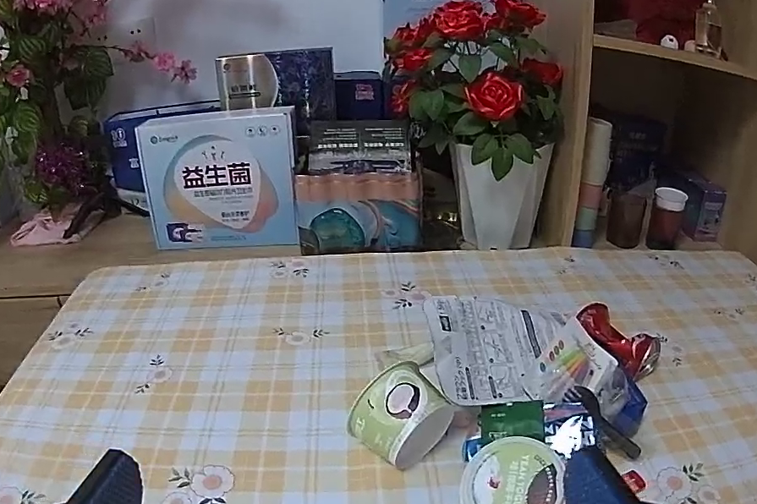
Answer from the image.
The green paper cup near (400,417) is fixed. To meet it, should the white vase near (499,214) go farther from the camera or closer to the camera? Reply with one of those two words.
closer
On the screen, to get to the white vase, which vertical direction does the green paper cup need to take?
up
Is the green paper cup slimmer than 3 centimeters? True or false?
False
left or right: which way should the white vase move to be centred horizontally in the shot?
left
